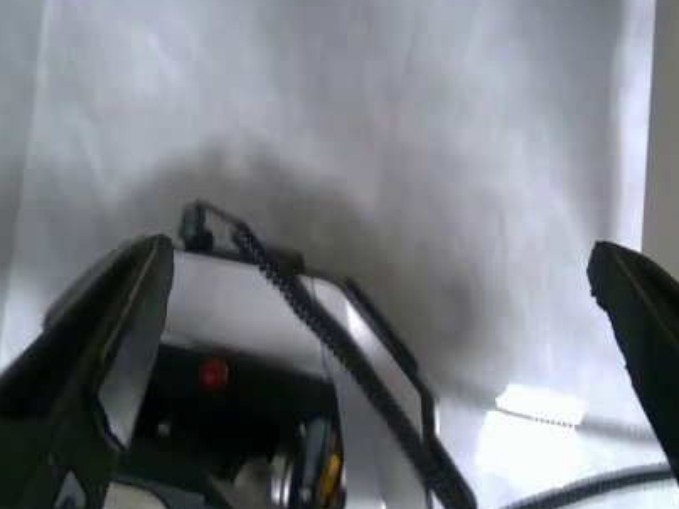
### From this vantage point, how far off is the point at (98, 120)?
Depth: 32.9 in.

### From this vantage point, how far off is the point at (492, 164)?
Depth: 28.4 in.

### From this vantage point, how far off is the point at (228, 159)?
Depth: 31.4 in.

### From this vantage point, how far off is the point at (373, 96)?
Depth: 29.5 in.

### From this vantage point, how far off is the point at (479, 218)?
Depth: 28.8 in.

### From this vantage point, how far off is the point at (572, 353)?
Depth: 29.0 in.

